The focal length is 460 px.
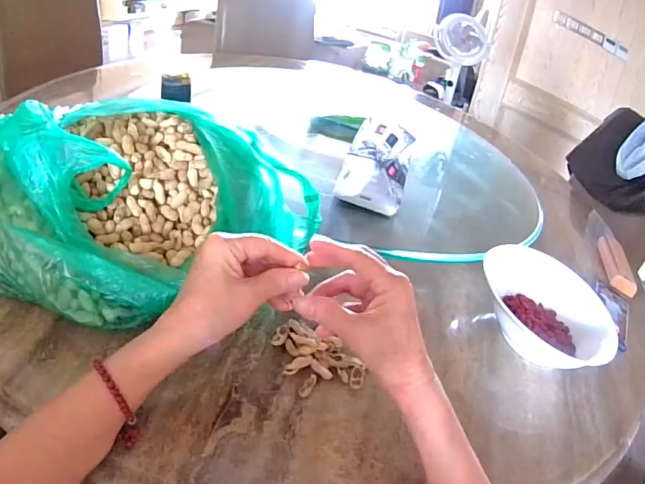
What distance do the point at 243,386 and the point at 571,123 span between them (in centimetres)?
261.9

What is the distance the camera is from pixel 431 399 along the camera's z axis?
325mm

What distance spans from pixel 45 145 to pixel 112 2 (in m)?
4.511

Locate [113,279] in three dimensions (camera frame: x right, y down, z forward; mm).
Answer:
(-175, 29, 359)

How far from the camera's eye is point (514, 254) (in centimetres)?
58.4

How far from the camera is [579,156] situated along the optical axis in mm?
1451

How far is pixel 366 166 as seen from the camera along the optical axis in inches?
23.47

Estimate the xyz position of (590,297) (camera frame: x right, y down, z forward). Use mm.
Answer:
(372, 57, 552)

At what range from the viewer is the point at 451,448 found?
0.312 m

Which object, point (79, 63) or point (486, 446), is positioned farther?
point (79, 63)

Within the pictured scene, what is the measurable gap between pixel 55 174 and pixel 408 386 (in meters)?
0.350

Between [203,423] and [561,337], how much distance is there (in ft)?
1.466

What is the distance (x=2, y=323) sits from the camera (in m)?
0.374

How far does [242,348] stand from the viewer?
42.5cm

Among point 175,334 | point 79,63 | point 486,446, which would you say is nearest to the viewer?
point 175,334

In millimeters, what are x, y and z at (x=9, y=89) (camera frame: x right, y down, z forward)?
(-997, -565, 1229)

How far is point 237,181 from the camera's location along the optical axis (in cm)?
47.1

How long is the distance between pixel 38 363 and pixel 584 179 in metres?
1.599

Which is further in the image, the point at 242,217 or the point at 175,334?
the point at 242,217

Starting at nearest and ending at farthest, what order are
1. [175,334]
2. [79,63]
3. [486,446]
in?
[175,334] < [486,446] < [79,63]

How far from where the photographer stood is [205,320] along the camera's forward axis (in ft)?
1.033

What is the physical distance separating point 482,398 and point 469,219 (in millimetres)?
351
